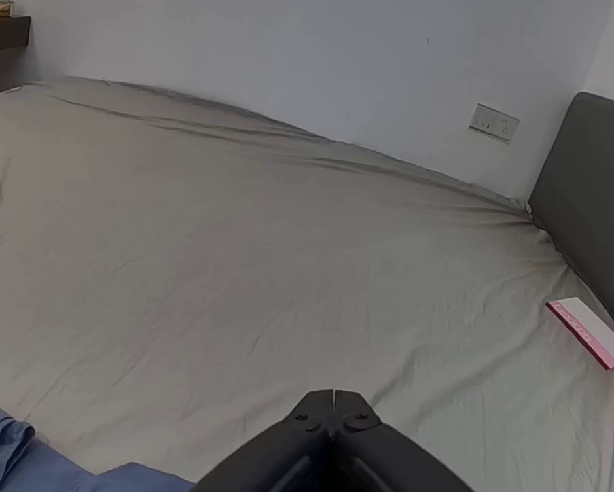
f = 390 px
Prompt: I'd like the distance from the camera to the surface at 229,22. Tell me briefly.
Response: Around 120.6 centimeters.

Prompt: i need the depth for the surface at 564,239
Tell me briefly.
Response: Roughly 104.8 centimeters.

Prompt: Estimate the camera's range to the surface at 214,32. Tell me briefly.
Response: 123.0 centimeters, roughly.

